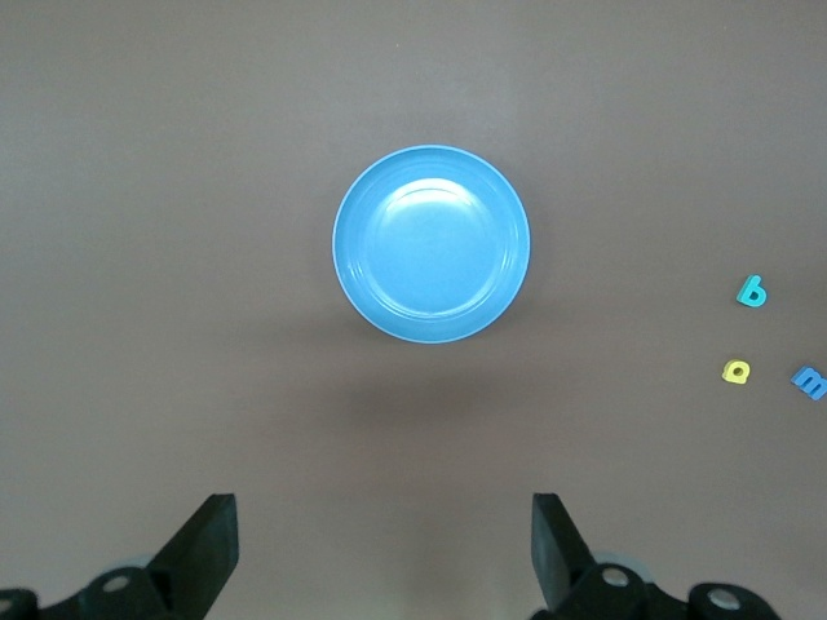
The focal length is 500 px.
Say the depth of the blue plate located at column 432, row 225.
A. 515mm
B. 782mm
A.
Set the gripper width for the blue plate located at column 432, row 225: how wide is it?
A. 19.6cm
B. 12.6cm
A.
